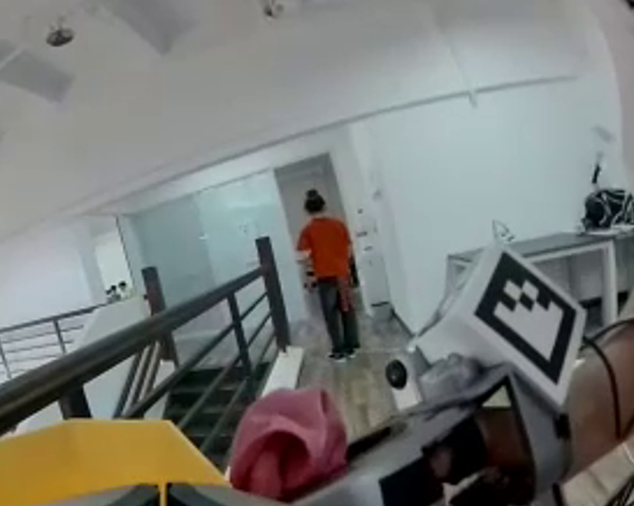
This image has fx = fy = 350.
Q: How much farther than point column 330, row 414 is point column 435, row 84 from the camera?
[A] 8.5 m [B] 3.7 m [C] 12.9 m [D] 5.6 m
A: B
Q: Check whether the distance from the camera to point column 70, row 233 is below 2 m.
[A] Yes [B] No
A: B
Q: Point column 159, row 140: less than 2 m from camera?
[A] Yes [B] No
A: B
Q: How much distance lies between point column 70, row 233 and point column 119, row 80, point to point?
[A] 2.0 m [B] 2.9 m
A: A
